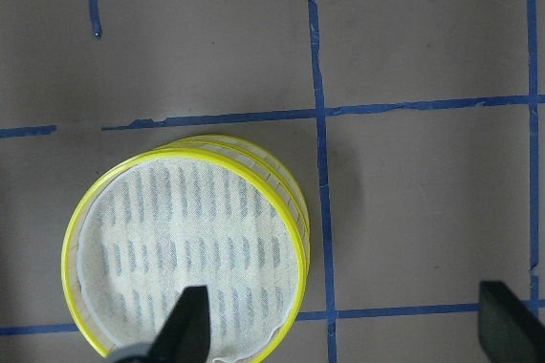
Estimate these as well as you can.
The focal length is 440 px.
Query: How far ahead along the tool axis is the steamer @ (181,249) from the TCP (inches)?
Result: Depth-wise, along the approach, the steamer @ (181,249) lies in front of the fingers by 10.2 in.
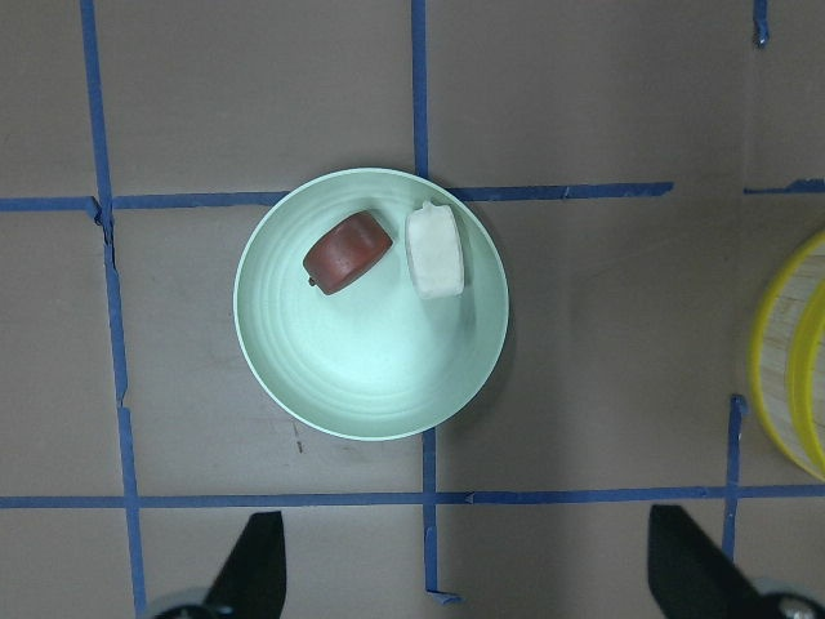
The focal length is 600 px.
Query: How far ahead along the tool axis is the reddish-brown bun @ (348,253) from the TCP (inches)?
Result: Depth-wise, along the approach, the reddish-brown bun @ (348,253) lies in front of the fingers by 10.2 in.
